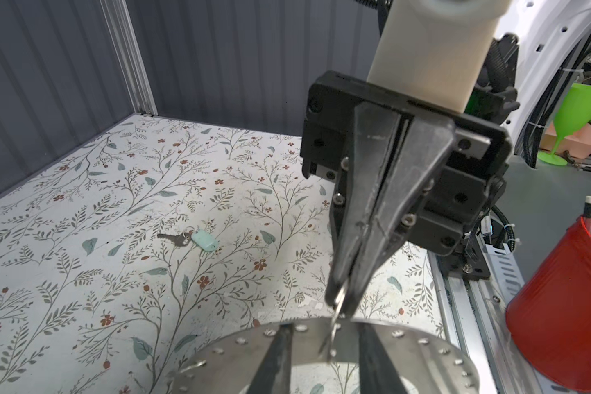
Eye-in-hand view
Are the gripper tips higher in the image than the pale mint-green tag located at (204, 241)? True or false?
False.
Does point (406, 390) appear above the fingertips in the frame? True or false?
False.
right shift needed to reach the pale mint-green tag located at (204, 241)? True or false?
False.
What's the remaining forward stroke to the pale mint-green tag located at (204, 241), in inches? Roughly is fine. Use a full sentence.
Along the tool axis, the pale mint-green tag located at (204, 241) sits beyond the tool tip by 11 inches.
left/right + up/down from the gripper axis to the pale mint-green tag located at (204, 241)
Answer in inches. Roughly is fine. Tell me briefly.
Move 7 inches to the left and 7 inches down.
